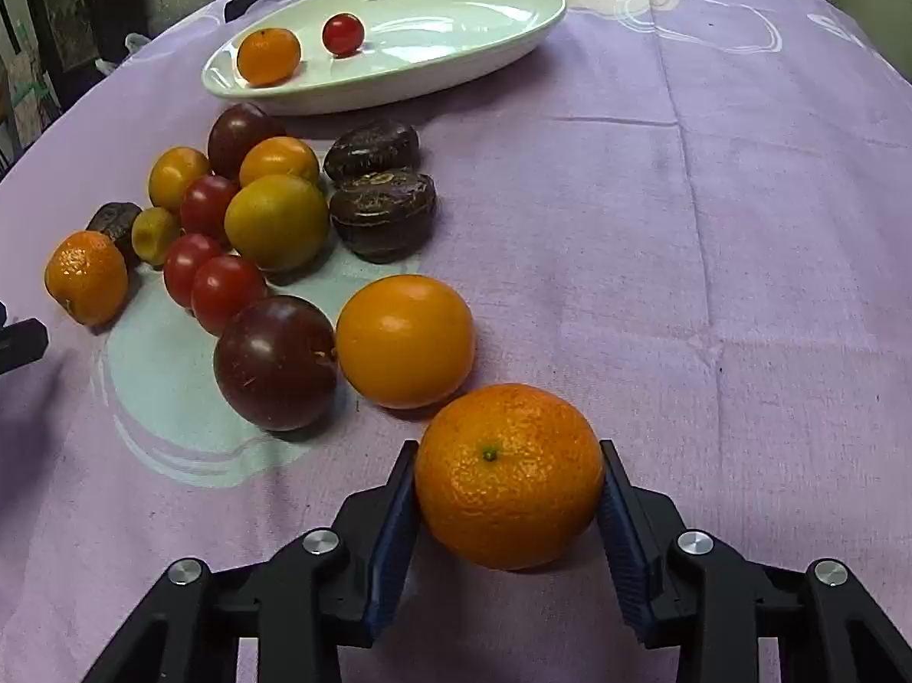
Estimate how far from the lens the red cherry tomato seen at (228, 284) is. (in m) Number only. 0.136
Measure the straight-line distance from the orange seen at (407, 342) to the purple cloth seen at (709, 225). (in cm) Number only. 13.1
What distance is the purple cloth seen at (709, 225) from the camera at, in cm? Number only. 17.6
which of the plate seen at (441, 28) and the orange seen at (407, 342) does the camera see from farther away plate
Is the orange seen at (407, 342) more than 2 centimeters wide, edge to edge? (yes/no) Yes.
